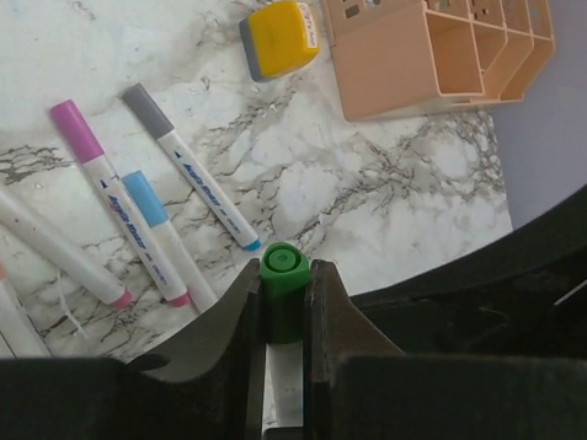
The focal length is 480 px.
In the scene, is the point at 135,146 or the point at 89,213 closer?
the point at 89,213

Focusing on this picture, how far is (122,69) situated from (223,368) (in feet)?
0.79

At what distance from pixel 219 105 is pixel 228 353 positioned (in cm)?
25.6

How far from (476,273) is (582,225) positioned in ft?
0.11

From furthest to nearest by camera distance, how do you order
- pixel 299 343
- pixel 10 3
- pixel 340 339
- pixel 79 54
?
pixel 79 54 > pixel 10 3 > pixel 299 343 > pixel 340 339

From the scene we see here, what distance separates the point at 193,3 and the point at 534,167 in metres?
0.51

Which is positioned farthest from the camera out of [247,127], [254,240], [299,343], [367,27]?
[367,27]

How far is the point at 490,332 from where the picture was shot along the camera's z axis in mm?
164

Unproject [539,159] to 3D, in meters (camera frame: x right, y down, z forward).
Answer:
(0.328, -0.081, 0.625)

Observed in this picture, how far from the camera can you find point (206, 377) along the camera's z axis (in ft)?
0.20

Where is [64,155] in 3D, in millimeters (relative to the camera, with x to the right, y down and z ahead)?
(-114, -32, 243)

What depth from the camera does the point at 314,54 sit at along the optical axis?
1.020 feet

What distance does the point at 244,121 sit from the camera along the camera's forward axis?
327 mm

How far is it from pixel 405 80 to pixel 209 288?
20.9 cm

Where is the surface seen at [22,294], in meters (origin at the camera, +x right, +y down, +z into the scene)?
(-0.124, 0.034, 0.225)

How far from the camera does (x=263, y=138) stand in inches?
13.33

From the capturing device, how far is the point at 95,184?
9.92 inches

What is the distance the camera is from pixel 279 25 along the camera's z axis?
30.8cm

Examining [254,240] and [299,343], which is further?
[254,240]

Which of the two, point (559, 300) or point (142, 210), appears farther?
point (142, 210)

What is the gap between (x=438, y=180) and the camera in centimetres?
51.2

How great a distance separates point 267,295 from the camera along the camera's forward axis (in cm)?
12.2

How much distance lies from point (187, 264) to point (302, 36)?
0.515 ft
